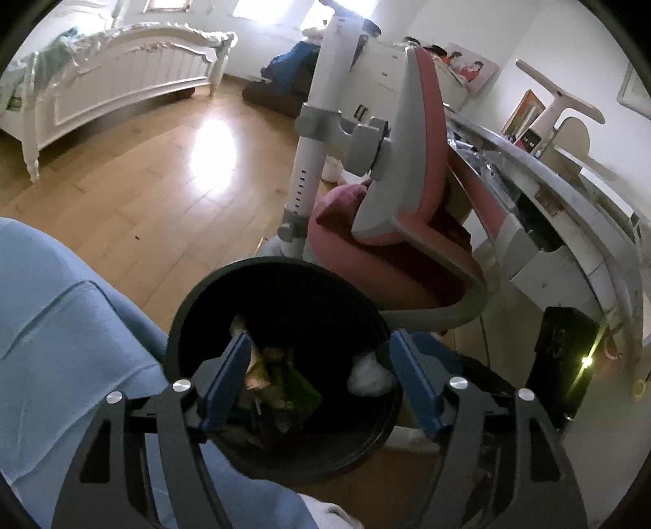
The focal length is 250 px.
[request] How far does the camera sit from the spot at pixel <359, 119>? Reply in plain English.
[reply] The scene depth at the spot at pixel <359, 119> is 1.904 meters.
[request] Give the depth of the spot at pixel <473, 267> relative to the camera. Reply in plain English.
[reply] From where the picture was taken, the spot at pixel <473, 267> is about 0.343 meters away.
[request] Who's farther from the camera here, the spot at pixel <177, 100> or the spot at pixel <416, 138>? Reply in plain English.
[reply] Between the spot at pixel <177, 100> and the spot at pixel <416, 138>, the greater distance from the camera belongs to the spot at pixel <177, 100>.
[request] i need the depth for the spot at pixel <483, 167>
Reply in plain English.
[reply] The distance from the camera to the spot at pixel <483, 167> is 0.298 meters.
[request] Do you think the spot at pixel <353, 446> or the spot at pixel <273, 421> is closer to the camera? Reply in plain English.
[reply] Of the two, the spot at pixel <353, 446> and the spot at pixel <273, 421>, the one nearest the camera is the spot at pixel <353, 446>.
